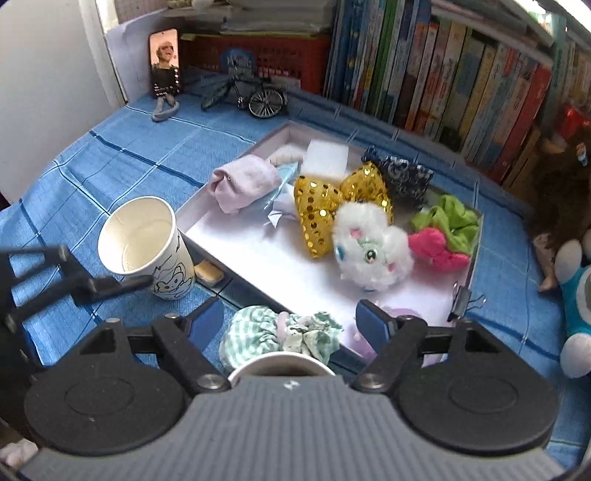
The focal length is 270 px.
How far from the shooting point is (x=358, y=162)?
0.36 metres

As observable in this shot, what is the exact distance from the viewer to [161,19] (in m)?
0.43

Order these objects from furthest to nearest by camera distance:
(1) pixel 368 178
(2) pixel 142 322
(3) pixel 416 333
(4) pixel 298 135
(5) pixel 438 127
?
(5) pixel 438 127, (4) pixel 298 135, (1) pixel 368 178, (2) pixel 142 322, (3) pixel 416 333

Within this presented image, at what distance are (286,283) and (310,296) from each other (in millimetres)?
29

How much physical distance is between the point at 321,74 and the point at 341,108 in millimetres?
74

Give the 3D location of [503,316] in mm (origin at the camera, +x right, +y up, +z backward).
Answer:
(244, -93, -238)

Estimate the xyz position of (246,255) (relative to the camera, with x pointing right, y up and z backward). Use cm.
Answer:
(-4.8, -2.1, -29.1)

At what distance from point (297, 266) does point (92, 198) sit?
334mm

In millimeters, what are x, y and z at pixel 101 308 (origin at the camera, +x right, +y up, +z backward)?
(-217, -82, -250)

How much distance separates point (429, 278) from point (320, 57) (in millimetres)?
388

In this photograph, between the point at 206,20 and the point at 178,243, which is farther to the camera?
the point at 206,20

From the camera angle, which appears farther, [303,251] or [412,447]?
[303,251]

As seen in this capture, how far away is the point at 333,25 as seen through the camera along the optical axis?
1.148 feet

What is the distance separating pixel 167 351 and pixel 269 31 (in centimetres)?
48.9

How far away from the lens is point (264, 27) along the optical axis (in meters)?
0.37

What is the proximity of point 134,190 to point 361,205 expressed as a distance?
0.31 meters

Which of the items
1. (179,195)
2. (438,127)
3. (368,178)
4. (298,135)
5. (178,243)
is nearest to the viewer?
(178,243)

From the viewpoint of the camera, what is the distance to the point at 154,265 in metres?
0.19

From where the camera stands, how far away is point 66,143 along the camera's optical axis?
1.312 ft

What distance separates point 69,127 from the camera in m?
0.39

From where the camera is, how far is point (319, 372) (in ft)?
0.48

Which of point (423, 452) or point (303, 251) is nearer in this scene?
point (423, 452)

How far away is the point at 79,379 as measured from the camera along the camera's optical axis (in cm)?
4.5
